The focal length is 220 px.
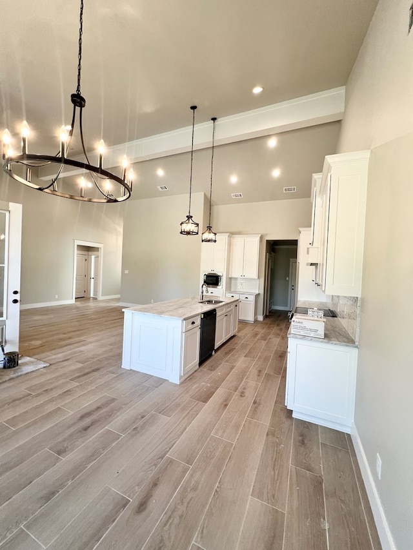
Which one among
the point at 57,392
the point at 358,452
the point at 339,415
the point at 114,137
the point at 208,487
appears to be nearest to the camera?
the point at 208,487

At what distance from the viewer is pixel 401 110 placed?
1368mm

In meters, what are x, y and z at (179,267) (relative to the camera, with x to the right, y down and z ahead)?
(-0.88, -0.23, 7.11)

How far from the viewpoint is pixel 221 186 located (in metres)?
6.27

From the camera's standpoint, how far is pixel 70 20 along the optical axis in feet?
7.59

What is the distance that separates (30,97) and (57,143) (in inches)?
65.7

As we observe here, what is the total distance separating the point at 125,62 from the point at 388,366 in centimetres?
411

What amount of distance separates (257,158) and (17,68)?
14.1 ft

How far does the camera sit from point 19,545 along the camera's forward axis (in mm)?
1110

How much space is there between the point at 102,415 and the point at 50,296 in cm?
671

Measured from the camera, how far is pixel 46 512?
127cm

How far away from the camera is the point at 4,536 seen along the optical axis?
115 centimetres

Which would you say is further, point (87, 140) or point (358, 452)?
point (87, 140)

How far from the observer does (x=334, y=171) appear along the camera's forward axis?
2.01 m

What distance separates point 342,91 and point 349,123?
0.76 m

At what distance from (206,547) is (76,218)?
894 centimetres

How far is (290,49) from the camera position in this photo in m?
2.55

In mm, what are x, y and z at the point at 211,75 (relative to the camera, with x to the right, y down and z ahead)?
(64, -2649, 2945)

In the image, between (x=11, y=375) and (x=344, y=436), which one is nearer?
(x=344, y=436)

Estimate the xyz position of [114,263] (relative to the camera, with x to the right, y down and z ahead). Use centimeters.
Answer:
(-404, -51, 975)

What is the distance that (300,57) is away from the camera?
2645 millimetres

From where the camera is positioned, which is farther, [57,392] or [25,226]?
[25,226]

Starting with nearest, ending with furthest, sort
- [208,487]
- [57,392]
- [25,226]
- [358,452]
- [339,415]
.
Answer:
[208,487], [358,452], [339,415], [57,392], [25,226]
